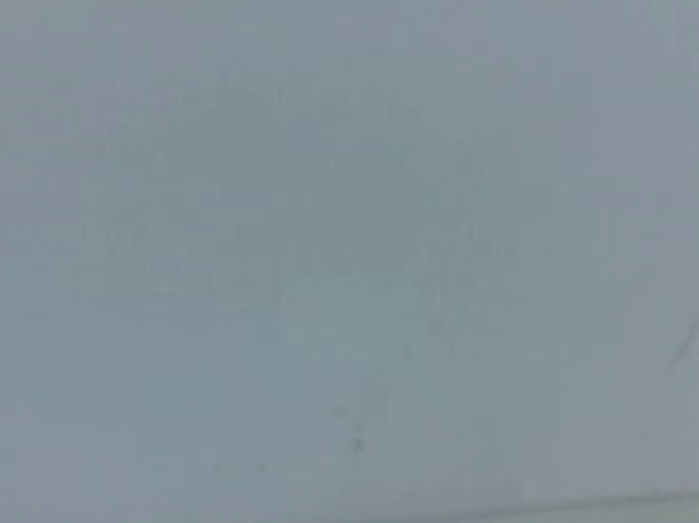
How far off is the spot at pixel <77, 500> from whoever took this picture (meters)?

0.544 meters, roughly.

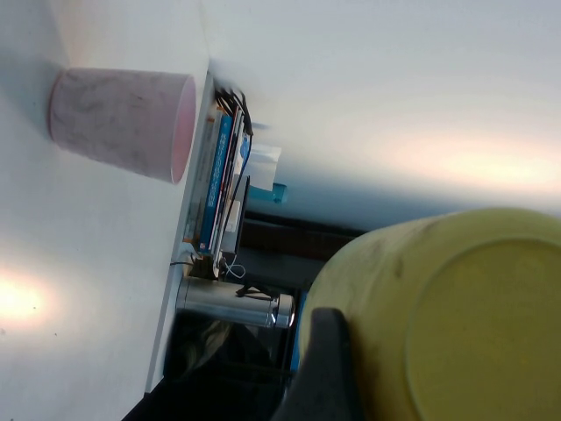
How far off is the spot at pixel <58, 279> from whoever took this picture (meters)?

0.417 meters, roughly.

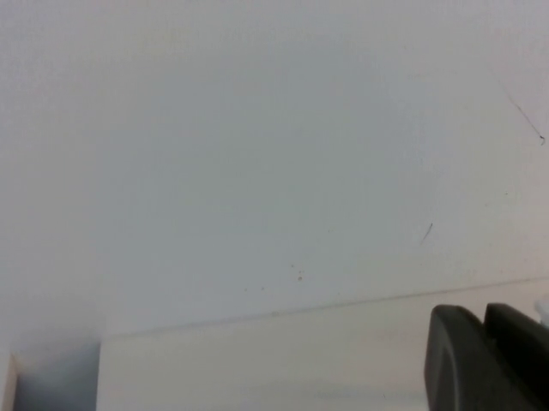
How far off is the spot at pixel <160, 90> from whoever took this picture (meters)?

0.438 meters, roughly.

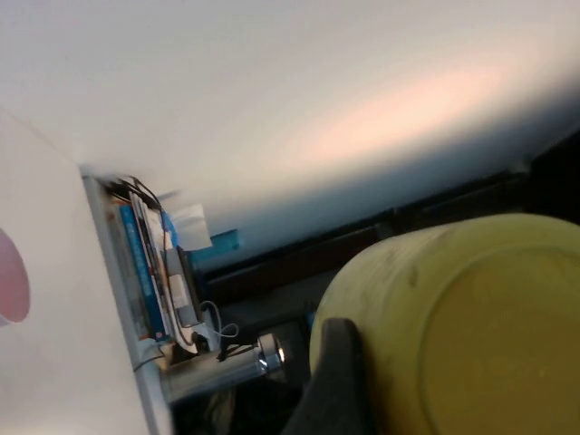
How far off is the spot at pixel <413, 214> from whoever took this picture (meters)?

2.166 meters, roughly.

